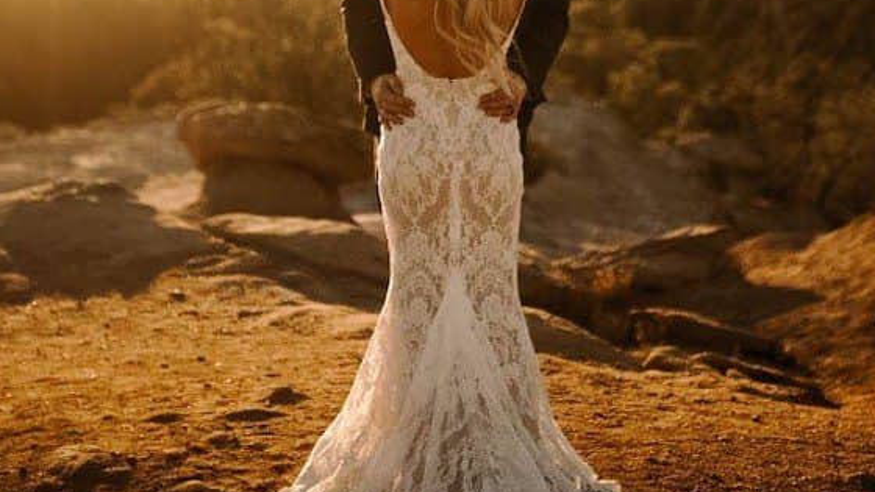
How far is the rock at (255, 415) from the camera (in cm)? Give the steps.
Edge pixels: (224, 415), (281, 415)
Actual size ≈ 26.7 cm
Size in pixels = 281 − 224 = 57 px
Focal length ≈ 1180 px
Depth = focal length × actual size ÷ size in pixels = 1180 × 26.7 ÷ 57 = 552.7 cm
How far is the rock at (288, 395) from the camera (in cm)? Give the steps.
Edge pixels: (263, 399), (307, 395)
Actual size ≈ 21.7 cm
Size in pixels = √((307 − 263)² + (399 − 395)²) = 44 px
Depth = focal length × actual size ÷ size in pixels = 1180 × 21.7 ÷ 44 = 582.0 cm
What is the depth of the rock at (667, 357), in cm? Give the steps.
Edge pixels: (642, 358), (688, 361)
Actual size ≈ 30.2 cm
Size in pixels = √((688 − 642)² + (361 − 358)²) = 46 px
Depth = focal length × actual size ÷ size in pixels = 1180 × 30.2 ÷ 46 = 774.7 cm
